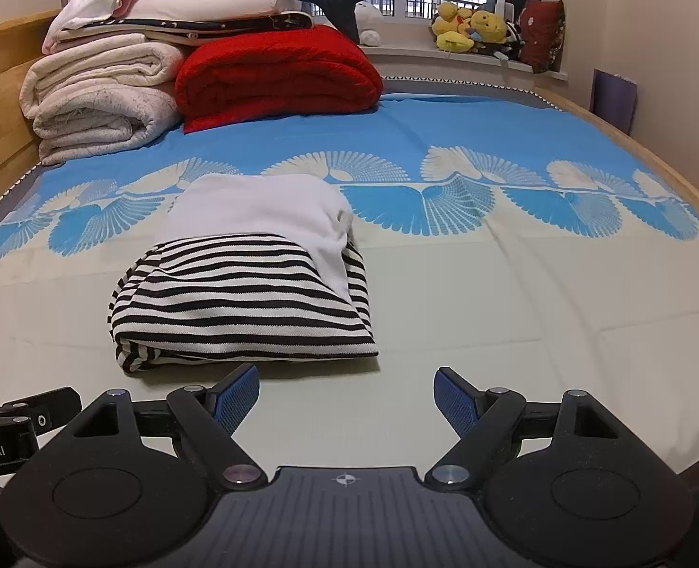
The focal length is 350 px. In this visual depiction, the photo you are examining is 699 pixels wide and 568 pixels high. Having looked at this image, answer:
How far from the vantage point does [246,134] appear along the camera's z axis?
80.6 cm

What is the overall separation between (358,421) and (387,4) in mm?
2350

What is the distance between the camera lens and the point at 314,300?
304 millimetres

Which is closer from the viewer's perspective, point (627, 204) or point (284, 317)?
point (284, 317)

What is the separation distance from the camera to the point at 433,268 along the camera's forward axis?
1.350 feet

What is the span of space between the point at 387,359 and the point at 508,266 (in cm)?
21.2

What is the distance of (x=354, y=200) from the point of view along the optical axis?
54.2cm

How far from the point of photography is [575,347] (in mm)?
318

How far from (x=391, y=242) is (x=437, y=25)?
143.4cm

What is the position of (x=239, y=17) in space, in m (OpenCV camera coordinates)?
(-0.306, -0.750, 0.749)

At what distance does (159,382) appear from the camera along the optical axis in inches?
11.69

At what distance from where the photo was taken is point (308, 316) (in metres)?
0.293

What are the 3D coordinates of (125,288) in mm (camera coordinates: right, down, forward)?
(-224, 4, 303)

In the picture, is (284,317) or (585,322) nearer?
(284,317)

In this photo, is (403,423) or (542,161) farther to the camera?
(542,161)

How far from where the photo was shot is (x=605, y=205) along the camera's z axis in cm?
55.0

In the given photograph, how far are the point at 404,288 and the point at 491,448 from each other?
1.072ft
